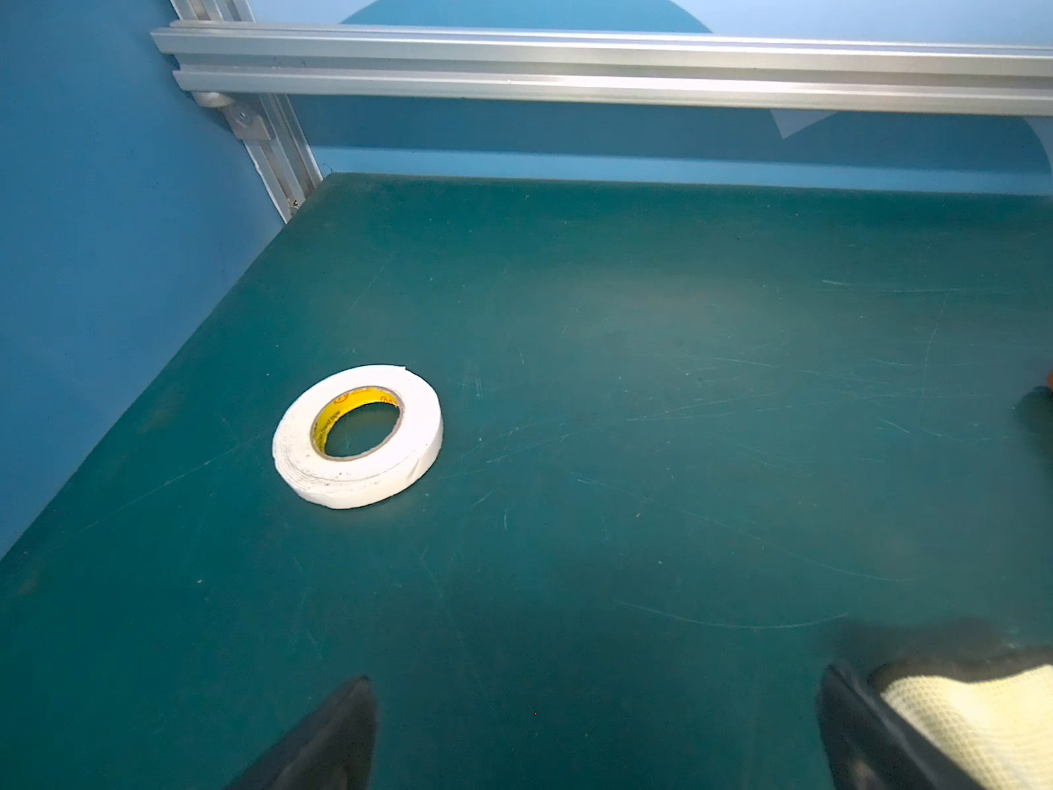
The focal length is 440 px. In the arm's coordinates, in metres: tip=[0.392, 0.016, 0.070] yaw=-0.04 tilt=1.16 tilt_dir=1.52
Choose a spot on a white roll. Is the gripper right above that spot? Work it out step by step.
White roll: pixel (357, 481)
Going straight down, the gripper lands at: (588, 730)
Error right in the picture ≈ -0.102 m
Error up in the picture ≈ 0.086 m
Picture right, in the arm's axes = (cos(yaw), sin(yaw)) = (cos(-0.04), sin(-0.04)) = (0.999, -0.040)
Picture up, in the arm's axes = (-sin(yaw), cos(yaw)) = (0.040, 0.999)
Move = error right * picture right + error up * picture up = -0.102 * (0.999, -0.040) + 0.086 * (0.040, 0.999) = (-0.098, 0.090) m
Target = tip + move = (0.392, 0.016) + (-0.098, 0.090) = (0.294, 0.106) m
Distance to move = sqrt((-0.098)^2 + 0.090^2) = 0.133 m
Lined up (within 0.02 m)? 0.133 >= 0.02, so no
